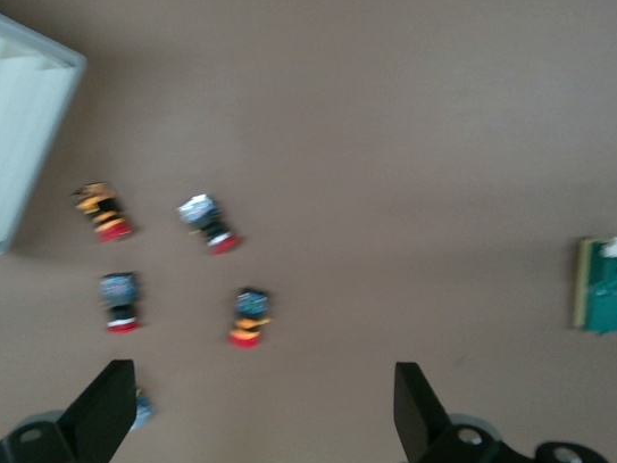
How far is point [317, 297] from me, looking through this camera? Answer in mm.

611mm.

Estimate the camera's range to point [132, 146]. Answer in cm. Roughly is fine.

57cm.

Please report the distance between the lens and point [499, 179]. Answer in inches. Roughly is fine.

23in.

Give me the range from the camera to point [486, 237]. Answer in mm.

606mm.

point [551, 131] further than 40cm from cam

Yes.

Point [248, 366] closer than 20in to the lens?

No.

